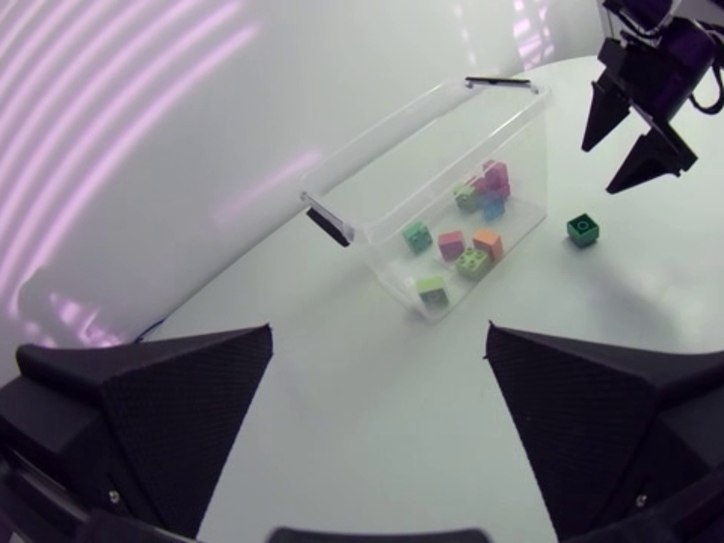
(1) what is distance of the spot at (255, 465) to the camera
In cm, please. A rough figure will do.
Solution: 36 cm.
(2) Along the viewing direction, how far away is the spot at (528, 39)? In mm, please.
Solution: 777 mm.
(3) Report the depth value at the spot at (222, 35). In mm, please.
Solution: 503 mm.
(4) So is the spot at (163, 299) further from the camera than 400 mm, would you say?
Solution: Yes.
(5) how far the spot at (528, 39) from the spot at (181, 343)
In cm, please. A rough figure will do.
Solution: 115 cm.
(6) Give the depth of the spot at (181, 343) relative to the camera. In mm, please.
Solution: 70 mm.
